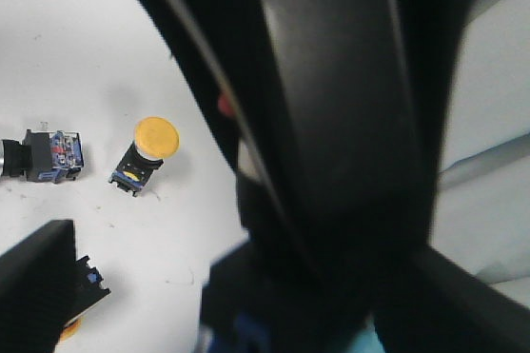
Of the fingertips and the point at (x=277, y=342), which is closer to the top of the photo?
the fingertips
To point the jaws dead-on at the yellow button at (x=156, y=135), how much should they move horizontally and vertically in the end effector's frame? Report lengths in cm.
5.5 cm to the left; 5.5 cm down
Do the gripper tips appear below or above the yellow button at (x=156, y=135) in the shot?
below
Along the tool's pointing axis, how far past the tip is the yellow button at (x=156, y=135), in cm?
25.2 cm
